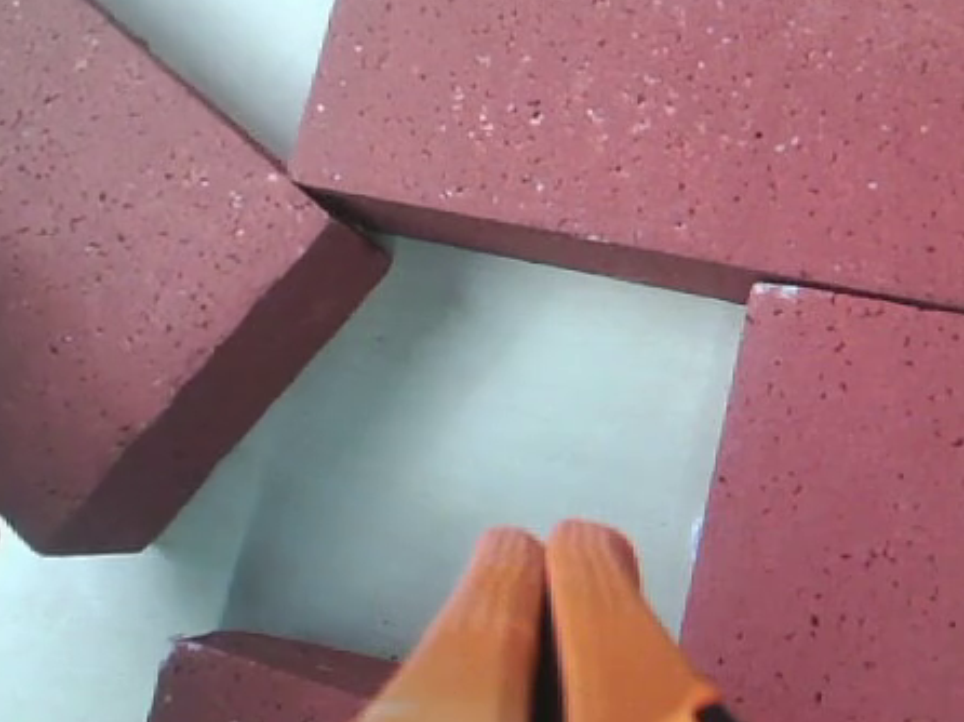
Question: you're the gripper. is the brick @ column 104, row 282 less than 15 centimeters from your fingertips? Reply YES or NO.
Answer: NO

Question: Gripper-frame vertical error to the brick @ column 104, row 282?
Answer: down: 2.2 centimeters

